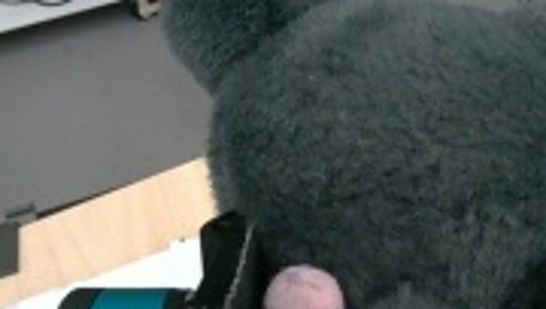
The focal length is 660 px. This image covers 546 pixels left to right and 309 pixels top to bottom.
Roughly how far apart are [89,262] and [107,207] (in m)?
0.045

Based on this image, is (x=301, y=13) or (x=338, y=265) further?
(x=301, y=13)

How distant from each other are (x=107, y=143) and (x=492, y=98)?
144.6cm

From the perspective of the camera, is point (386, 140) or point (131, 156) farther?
point (131, 156)

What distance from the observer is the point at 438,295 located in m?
0.068

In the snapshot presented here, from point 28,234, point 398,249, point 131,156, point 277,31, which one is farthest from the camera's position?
point 131,156

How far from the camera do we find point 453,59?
0.075m

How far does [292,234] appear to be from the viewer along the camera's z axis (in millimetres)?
72

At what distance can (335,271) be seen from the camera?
0.069m

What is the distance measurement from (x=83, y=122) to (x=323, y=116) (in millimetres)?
1527

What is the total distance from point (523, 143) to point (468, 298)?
19 mm

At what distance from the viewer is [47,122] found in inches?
61.41

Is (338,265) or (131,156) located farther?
(131,156)

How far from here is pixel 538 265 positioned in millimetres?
75

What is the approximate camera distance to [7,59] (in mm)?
1790

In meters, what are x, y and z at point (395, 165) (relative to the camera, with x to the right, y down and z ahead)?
(0.013, 0.001, 0.069)

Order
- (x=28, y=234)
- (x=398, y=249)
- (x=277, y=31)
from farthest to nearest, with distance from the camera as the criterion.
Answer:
(x=28, y=234)
(x=277, y=31)
(x=398, y=249)

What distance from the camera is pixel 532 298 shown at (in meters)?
0.076

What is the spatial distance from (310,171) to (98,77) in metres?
1.655

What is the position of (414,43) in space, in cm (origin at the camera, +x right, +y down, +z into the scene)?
(1.6, -1.2, 7.6)

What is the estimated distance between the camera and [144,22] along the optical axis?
181.6 centimetres

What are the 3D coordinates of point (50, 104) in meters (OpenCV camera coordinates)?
(-0.512, -0.112, 1.611)
